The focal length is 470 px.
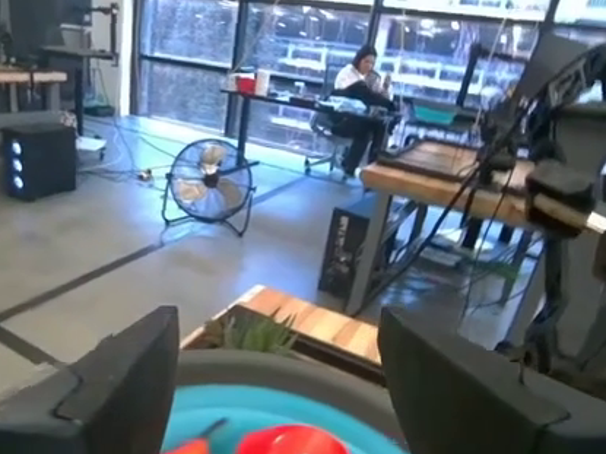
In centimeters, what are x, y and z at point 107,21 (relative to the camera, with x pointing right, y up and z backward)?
(-183.3, 193.4, -429.2)

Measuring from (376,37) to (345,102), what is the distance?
989 millimetres

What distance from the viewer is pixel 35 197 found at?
3.202 metres

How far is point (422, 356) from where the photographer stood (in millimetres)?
89

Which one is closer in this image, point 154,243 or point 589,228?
point 589,228

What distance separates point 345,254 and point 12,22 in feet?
10.130

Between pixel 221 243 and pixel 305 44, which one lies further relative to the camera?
pixel 305 44

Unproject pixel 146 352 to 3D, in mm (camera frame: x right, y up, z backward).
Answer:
(-26, -21, -76)

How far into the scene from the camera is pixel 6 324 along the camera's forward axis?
1.880 meters

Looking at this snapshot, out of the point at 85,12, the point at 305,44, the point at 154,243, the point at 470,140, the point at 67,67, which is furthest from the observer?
the point at 305,44

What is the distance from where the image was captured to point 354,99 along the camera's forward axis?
3.878m

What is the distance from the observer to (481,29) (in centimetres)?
412.0

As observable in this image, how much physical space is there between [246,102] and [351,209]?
2.224 metres

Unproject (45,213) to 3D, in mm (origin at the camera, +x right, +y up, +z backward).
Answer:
(-1729, 91, -3000)

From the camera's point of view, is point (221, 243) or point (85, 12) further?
point (85, 12)

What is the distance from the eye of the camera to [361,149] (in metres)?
3.937

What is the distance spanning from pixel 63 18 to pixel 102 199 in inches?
69.26

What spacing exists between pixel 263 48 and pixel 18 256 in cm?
327.3

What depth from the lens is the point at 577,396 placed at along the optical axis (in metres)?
0.070

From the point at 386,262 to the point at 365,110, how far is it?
171.5cm

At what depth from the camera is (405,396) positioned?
0.095m

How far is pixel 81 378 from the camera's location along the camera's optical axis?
64mm

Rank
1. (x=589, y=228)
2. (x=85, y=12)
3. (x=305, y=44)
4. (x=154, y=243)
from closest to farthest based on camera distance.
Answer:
1. (x=589, y=228)
2. (x=154, y=243)
3. (x=85, y=12)
4. (x=305, y=44)
